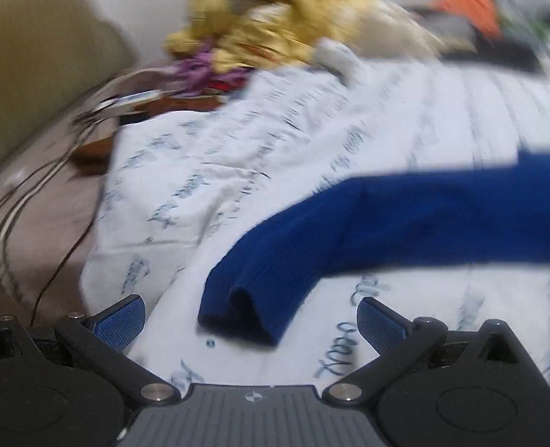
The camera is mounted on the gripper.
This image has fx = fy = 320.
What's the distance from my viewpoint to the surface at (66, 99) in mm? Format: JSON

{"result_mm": 933}

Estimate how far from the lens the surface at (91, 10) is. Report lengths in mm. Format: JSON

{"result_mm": 1086}

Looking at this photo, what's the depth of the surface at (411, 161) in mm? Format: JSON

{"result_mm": 294}

